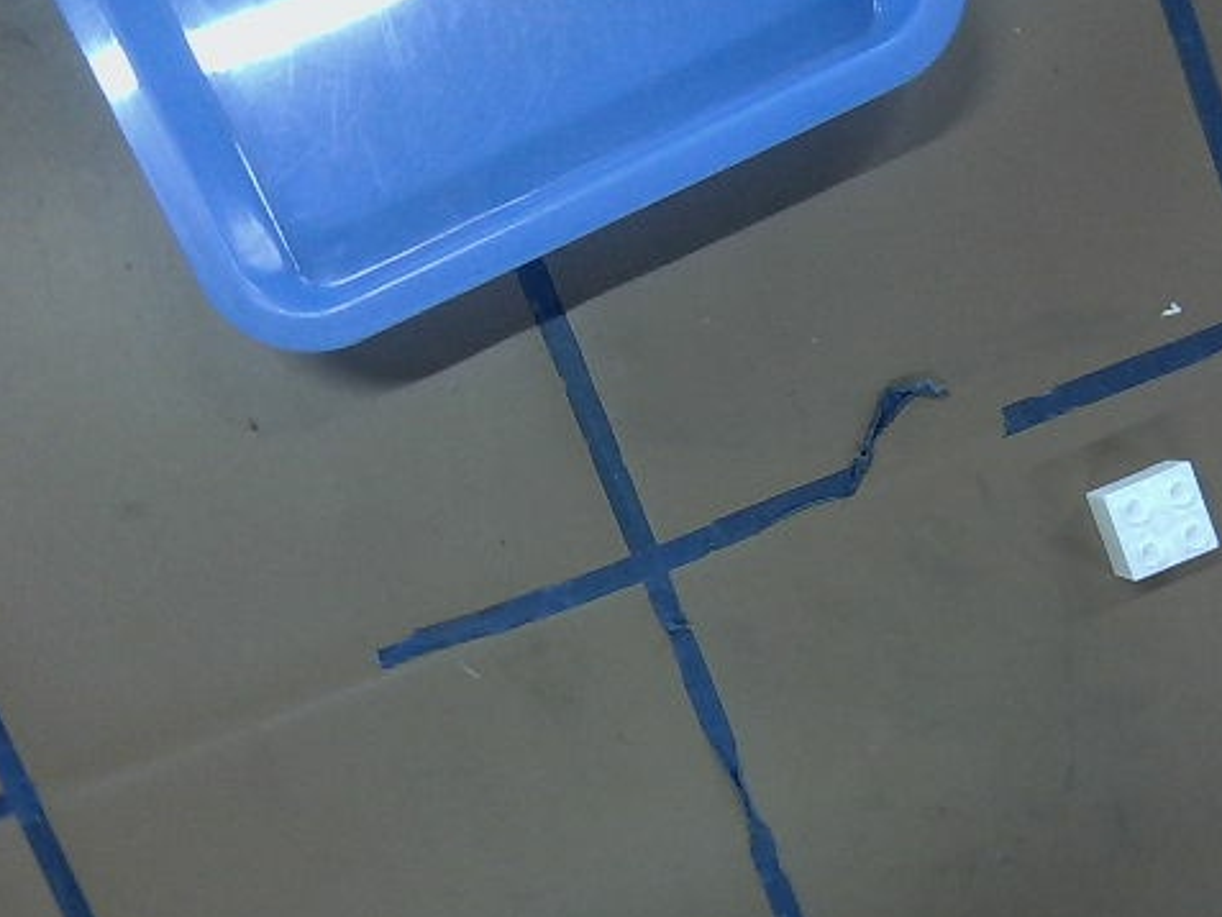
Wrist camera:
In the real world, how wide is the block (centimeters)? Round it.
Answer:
about 4 centimeters
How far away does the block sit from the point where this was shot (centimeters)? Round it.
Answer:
about 40 centimeters
